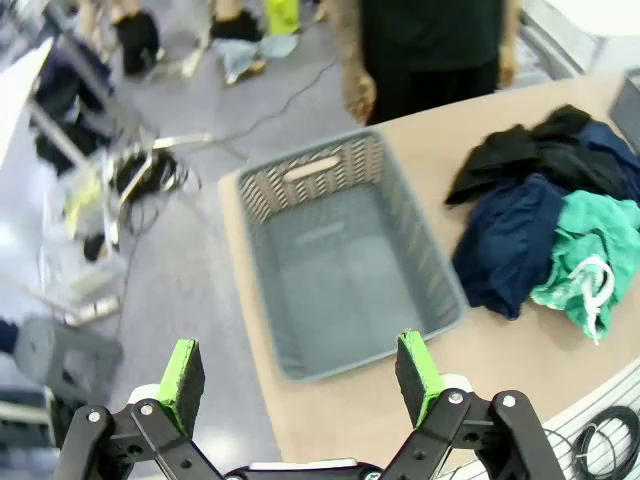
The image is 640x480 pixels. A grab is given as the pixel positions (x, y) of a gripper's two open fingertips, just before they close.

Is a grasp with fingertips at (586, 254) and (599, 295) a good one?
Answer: Yes

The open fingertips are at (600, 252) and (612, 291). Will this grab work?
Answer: No

